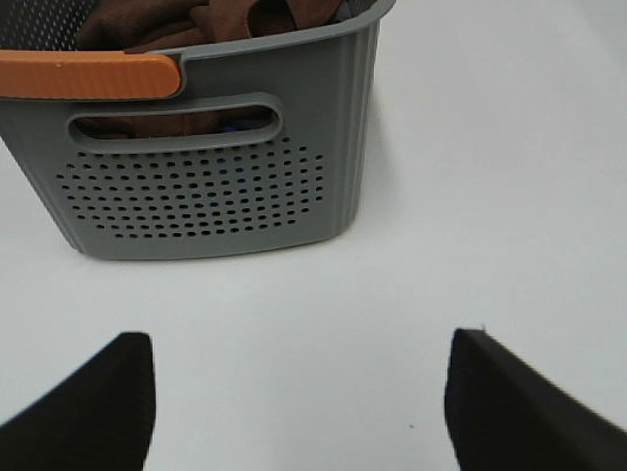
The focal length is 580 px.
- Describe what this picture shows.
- A grey plastic basket with an orange handle holds dark brown fabric and stands on a plain white surface, with two dark gripper fingers at the bottom of the view.
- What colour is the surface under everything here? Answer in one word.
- White
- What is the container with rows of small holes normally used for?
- It is normally used for holding or carrying things such as laundry.
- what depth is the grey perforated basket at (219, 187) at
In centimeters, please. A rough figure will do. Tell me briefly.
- I'd estimate 38 centimetres.
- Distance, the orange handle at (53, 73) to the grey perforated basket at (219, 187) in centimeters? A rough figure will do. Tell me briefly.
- About 12 centimetres.
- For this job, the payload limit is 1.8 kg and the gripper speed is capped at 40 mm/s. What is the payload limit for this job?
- 1.8 kg
